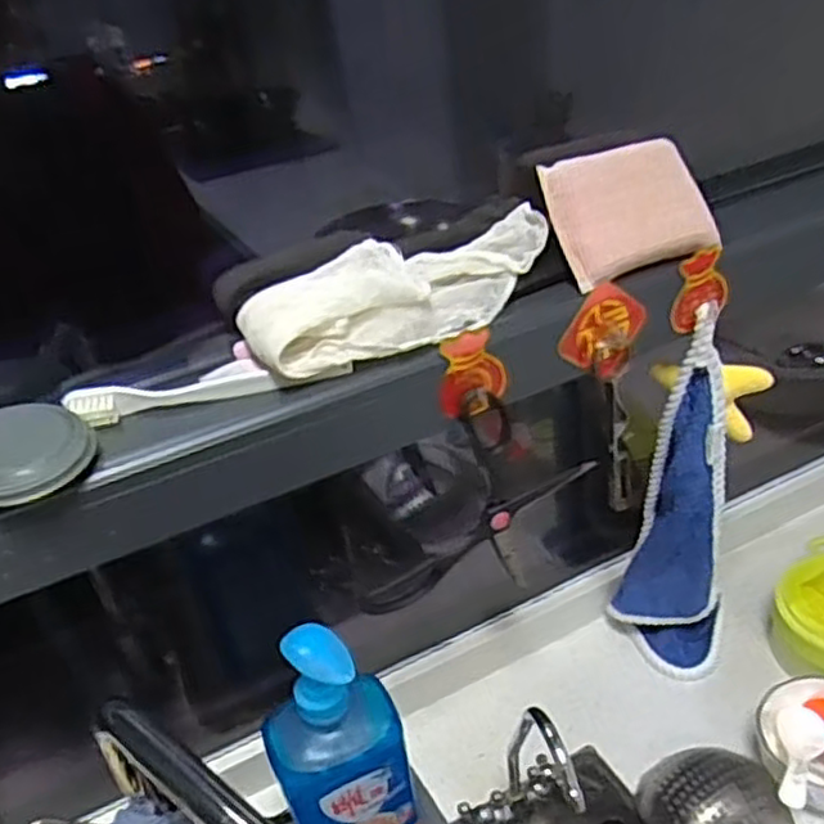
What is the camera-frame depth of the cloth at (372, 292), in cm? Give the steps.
Opposite edges: (236, 328), (549, 233)
Physical size parallel to the image plane ≈ 21.3 cm
Size in the image = √((549 - 236)² + (328 - 233)²) = 327 px
Focal length ≈ 830 px
Depth = focal length × physical size / size in the image = 830 × 21.3 / 327 = 54.1 cm
